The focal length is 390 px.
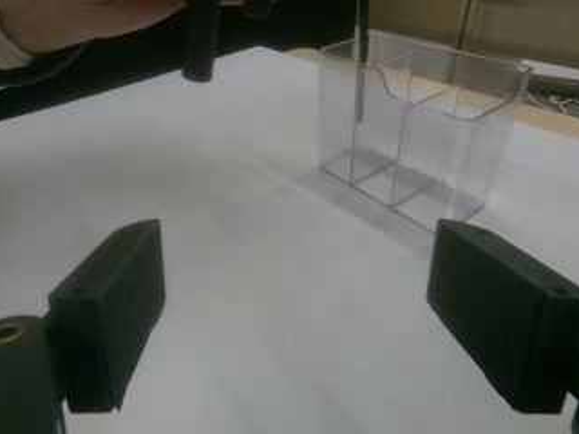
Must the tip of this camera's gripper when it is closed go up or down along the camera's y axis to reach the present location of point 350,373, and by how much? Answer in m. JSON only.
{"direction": "down", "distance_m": 0.073}

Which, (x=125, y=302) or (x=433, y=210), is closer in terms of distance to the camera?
(x=125, y=302)

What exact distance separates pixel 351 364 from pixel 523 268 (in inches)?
5.76

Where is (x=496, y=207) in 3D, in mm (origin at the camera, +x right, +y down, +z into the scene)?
(154, -7, 304)

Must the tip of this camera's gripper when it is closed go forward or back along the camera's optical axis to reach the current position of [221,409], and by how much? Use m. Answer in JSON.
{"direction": "forward", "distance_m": 0.076}

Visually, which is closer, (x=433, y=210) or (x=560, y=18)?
(x=433, y=210)

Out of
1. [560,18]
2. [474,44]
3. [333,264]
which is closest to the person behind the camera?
[333,264]

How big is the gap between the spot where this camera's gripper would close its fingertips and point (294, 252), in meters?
0.16

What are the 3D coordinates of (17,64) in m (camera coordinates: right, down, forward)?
(-0.179, -0.101, 0.244)

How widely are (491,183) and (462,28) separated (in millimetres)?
1497

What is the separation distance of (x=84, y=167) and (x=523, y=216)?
0.38m

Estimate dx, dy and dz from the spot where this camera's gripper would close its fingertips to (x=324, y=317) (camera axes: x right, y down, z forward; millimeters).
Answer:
(20, 52, 117)

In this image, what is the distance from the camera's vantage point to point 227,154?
1.244 feet

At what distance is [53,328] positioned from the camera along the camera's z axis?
0.203ft

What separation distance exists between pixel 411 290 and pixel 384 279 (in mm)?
17

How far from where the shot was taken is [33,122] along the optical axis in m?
0.46

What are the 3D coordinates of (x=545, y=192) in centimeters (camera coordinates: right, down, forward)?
(19.7, -1.9, 31.7)

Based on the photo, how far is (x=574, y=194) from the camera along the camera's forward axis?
315mm

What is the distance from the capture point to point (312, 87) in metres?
0.50

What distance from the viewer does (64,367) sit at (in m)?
0.06

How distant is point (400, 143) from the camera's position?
265mm

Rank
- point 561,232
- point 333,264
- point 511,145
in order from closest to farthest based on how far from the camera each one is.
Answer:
1. point 333,264
2. point 561,232
3. point 511,145

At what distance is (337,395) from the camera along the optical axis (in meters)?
0.19

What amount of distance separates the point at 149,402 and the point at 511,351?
17.3 centimetres

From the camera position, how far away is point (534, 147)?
0.37 m

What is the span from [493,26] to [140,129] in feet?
4.85
